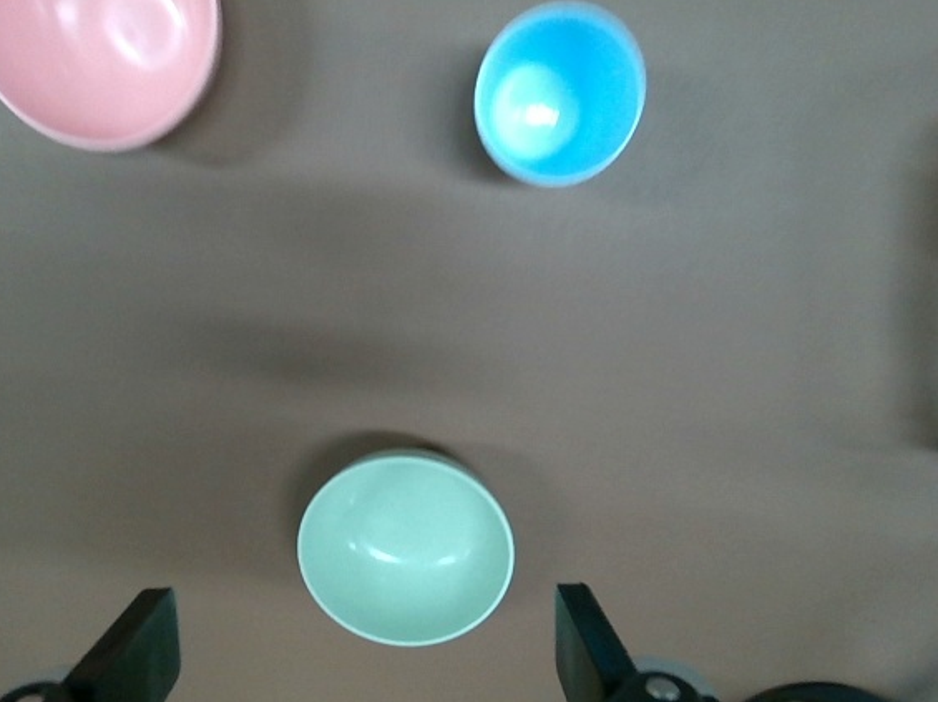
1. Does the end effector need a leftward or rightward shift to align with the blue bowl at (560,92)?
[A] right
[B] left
A
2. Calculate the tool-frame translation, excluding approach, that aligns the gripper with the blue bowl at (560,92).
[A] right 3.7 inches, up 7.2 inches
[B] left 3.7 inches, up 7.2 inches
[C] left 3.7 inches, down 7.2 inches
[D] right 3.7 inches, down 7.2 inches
A
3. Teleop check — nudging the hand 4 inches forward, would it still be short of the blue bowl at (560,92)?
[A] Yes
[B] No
A
